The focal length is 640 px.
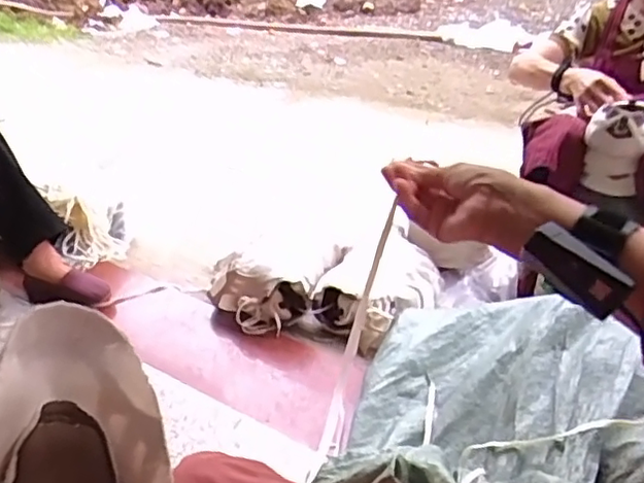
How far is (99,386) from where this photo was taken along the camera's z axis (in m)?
0.439

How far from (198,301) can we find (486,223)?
0.992 metres

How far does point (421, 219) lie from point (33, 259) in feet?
3.650

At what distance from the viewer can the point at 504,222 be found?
0.501 meters

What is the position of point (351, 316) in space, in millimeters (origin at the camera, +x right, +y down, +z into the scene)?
(61, 156, 1325)

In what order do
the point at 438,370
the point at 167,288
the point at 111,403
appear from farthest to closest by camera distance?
1. the point at 167,288
2. the point at 438,370
3. the point at 111,403

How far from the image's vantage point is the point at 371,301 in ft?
4.262

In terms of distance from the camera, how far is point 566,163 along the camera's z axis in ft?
4.363

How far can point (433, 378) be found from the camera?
1.123 meters

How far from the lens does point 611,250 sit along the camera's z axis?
451 mm

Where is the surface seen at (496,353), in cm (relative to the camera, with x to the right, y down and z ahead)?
(28.3, 18.3, 104.9)

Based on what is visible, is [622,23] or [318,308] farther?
[622,23]

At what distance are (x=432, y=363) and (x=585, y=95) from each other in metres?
0.695

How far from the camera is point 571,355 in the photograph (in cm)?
91.6

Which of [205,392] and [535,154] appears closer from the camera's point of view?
[205,392]

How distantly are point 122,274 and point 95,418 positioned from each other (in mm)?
1160

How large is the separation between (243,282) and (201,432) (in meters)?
0.332

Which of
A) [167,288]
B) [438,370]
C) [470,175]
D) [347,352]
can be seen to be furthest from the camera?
[167,288]

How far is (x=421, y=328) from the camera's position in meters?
1.208

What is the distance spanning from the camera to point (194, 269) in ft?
5.247

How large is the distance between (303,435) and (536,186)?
70.2cm

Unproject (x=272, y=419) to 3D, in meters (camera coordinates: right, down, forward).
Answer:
(-0.085, 0.303, 1.080)

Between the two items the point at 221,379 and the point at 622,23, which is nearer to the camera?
the point at 221,379
